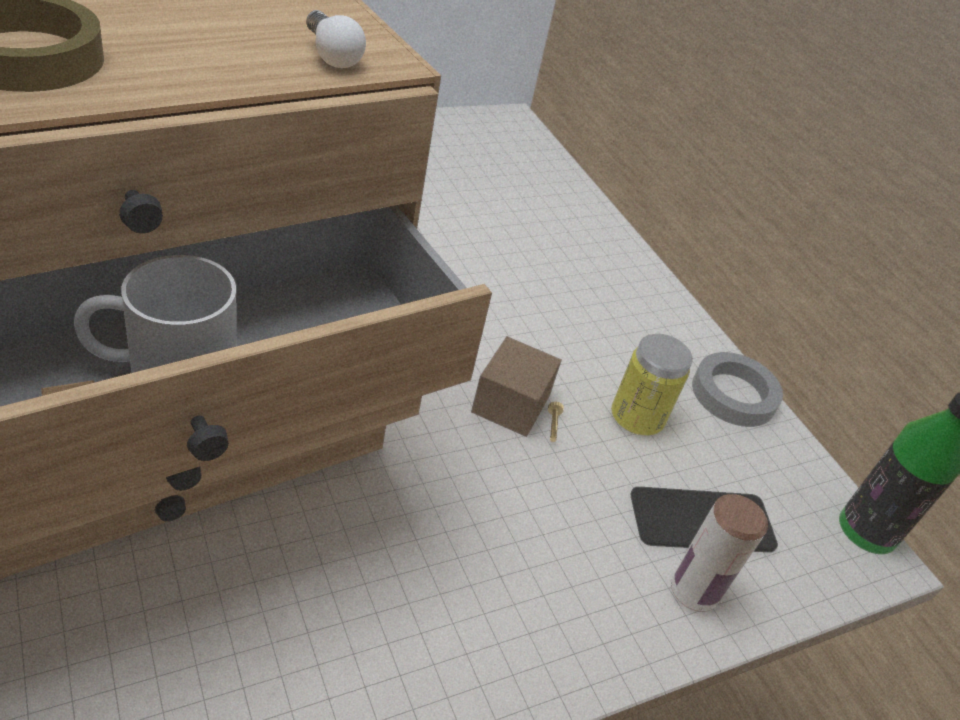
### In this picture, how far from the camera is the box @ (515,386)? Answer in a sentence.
From where the picture was taken, the box @ (515,386) is about 39.5 in away.

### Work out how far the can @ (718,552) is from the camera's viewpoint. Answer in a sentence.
The range from the camera to the can @ (718,552) is 32.9 in.

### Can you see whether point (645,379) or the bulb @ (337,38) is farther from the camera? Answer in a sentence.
Of point (645,379) and the bulb @ (337,38), the more distant from the viewpoint is point (645,379).

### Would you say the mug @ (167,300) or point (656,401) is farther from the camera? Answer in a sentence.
Given the mug @ (167,300) and point (656,401), the farther one from the lens is point (656,401).

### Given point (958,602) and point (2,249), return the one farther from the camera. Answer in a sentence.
Of the pair point (958,602) and point (2,249), the one farther out is point (958,602).

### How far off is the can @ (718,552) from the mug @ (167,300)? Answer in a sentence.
The Euclidean distance from the mug @ (167,300) to the can @ (718,552) measures 21.4 in.

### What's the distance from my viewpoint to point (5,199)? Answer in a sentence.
The distance from the camera to point (5,199) is 22.0 in.

